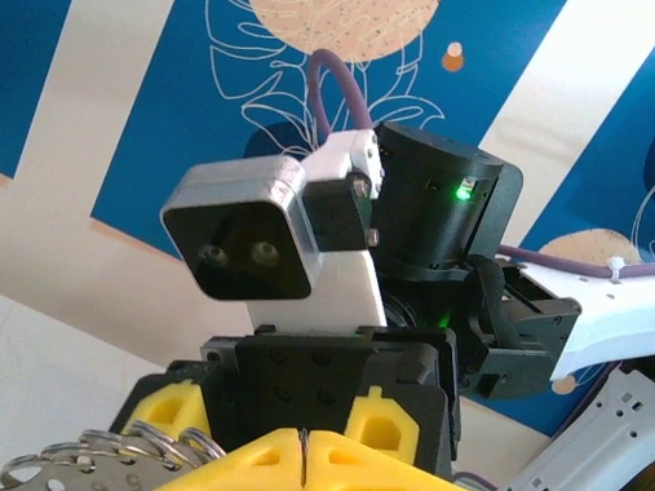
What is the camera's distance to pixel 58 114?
2.100 ft

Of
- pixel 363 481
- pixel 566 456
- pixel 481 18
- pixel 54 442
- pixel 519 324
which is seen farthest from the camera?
pixel 481 18

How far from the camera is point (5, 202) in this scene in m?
0.667

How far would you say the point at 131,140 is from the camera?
2.143 feet

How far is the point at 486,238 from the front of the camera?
0.827ft

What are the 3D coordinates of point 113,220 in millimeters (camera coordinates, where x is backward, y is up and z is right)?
(-681, 34, -294)

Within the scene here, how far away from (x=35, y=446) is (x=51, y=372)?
0.373ft

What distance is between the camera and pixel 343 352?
165 mm

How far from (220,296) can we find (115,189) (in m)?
0.562

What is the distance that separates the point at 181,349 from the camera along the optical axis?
73.6 cm

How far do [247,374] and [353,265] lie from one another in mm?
55

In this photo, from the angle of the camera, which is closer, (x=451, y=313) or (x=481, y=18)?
(x=451, y=313)

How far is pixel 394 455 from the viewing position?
0.411 feet

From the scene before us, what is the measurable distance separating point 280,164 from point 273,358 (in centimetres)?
6.7

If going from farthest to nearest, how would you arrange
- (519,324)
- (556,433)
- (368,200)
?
(556,433) > (519,324) > (368,200)

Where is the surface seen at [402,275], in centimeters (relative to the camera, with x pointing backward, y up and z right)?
(-23.4, -1.4, 3.4)

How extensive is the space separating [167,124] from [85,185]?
14.0 cm

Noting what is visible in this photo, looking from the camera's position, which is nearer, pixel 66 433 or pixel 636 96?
pixel 66 433

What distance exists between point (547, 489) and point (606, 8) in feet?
1.801

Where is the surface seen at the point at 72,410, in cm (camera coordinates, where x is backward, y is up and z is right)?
(-52.7, -17.9, -27.7)

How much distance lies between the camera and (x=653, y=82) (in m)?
0.660

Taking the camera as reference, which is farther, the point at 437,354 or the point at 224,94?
the point at 224,94

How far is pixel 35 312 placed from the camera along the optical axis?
2.105 ft
